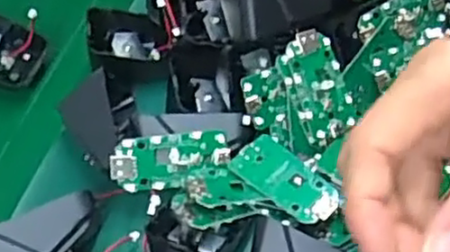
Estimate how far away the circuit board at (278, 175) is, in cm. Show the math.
Edges: (241, 149), (331, 218)
Real size ≈ 6.4 cm
Size in pixels = √((331 - 241)² + (218 - 149)²) = 113 px
Focal length ≈ 670 px
Distance from the camera = focal length × real size / size in pixels = 670 × 6.4 / 113 = 37.9 cm
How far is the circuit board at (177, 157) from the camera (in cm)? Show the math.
Edges: (108, 169), (230, 155)
Real size ≈ 6.9 cm
Size in pixels = √((230 - 108)² + (169 - 155)²) = 123 px
Distance from the camera = focal length × real size / size in pixels = 670 × 6.9 / 123 = 37.6 cm
